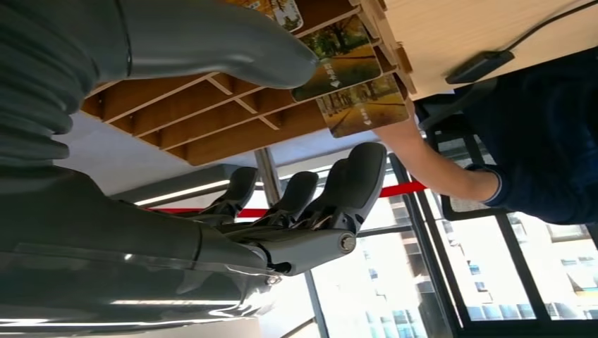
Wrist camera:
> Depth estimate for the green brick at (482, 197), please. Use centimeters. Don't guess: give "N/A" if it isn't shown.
N/A
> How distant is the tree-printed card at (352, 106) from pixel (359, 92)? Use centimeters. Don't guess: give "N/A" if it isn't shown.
0.6
